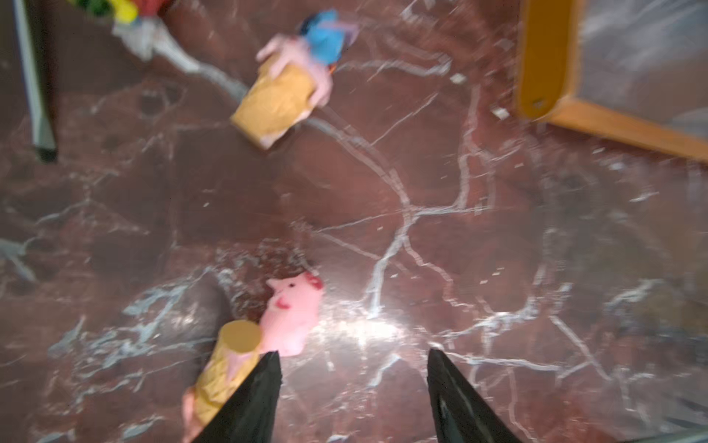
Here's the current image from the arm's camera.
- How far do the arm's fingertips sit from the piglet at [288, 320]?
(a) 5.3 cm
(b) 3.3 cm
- a
